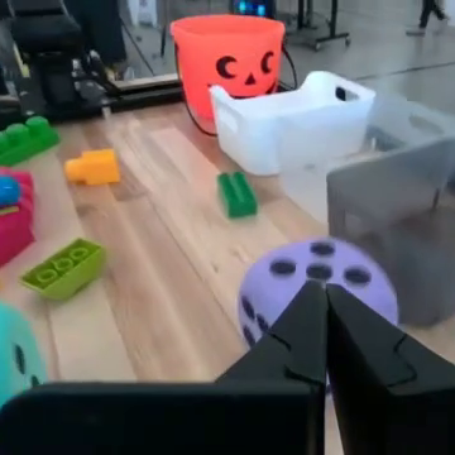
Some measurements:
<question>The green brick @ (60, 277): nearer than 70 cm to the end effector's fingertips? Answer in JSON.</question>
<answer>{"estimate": true}</answer>
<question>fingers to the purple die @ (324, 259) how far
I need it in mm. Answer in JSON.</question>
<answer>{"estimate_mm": 159}</answer>
